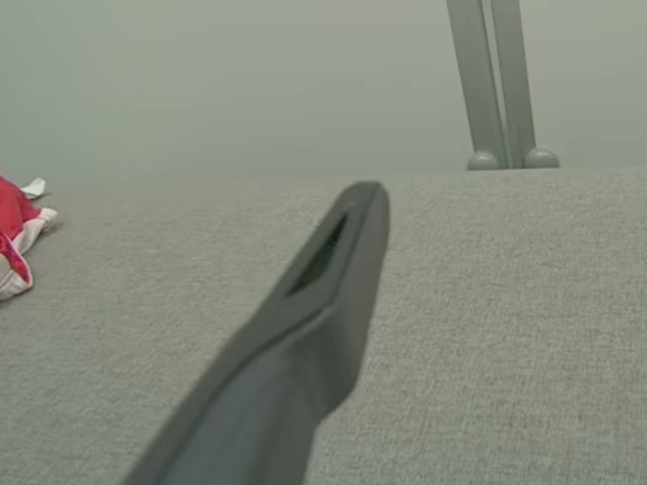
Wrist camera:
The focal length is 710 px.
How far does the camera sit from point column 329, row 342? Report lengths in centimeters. About 8.8 centimeters.
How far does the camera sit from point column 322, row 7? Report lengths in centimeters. About 80.1 centimeters.
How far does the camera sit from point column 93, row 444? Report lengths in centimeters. About 34.9 centimeters.
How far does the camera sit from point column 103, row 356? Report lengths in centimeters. About 40.4 centimeters.
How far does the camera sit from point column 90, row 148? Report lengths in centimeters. About 104.7 centimeters.
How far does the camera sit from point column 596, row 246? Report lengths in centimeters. About 36.7 centimeters.
